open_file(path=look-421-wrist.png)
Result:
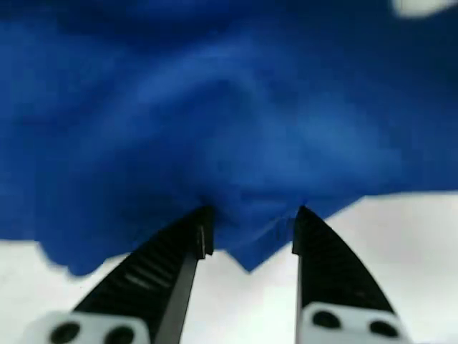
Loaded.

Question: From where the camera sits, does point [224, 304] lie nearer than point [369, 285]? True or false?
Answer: false

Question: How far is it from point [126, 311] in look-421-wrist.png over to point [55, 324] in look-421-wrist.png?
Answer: About 1.6 centimetres.

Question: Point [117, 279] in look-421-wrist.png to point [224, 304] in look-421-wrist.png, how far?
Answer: Around 10.5 centimetres, point to point.

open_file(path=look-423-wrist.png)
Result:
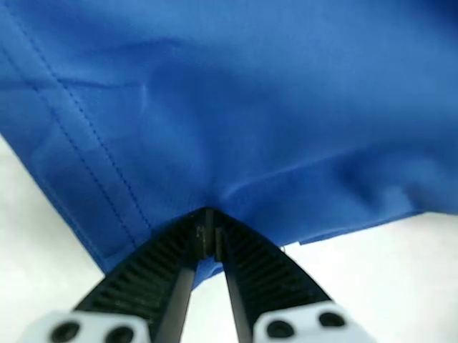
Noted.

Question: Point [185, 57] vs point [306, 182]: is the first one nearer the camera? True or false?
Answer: true

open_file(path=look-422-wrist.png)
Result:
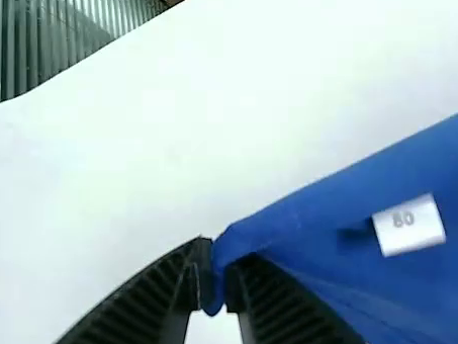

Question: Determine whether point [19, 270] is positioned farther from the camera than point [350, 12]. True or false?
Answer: true

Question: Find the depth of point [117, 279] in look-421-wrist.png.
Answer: 9.1 centimetres.

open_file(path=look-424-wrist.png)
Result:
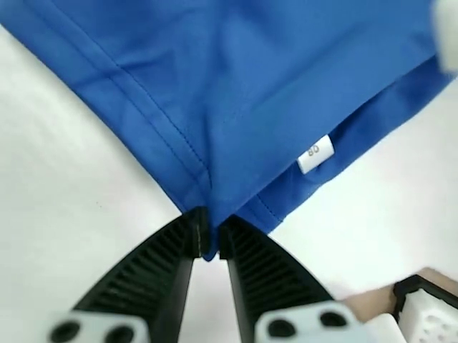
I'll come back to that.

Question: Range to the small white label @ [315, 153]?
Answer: About 14.8 centimetres.

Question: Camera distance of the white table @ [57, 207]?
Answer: I'd say 18.0 centimetres.

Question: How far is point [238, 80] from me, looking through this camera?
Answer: Around 14.5 centimetres.

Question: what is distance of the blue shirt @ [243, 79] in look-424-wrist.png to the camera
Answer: Close to 14.5 centimetres.

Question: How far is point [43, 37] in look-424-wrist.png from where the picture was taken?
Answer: The camera is 14.4 centimetres from point [43, 37] in look-424-wrist.png.

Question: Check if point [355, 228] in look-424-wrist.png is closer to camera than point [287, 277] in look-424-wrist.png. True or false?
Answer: false

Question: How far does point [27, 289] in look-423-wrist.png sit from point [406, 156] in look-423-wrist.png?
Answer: That's roughly 15.3 centimetres.

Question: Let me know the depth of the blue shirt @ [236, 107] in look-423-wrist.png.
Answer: Close to 10.6 centimetres.

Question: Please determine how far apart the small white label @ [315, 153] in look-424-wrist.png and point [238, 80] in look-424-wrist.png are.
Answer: About 4.8 centimetres apart.

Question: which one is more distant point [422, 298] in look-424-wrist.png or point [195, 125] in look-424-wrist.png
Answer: Point [422, 298] in look-424-wrist.png is the farther one.

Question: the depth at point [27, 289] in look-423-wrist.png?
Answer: The camera is 13.1 centimetres from point [27, 289] in look-423-wrist.png.

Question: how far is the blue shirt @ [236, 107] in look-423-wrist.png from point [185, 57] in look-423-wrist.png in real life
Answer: They're about 2.2 centimetres apart.

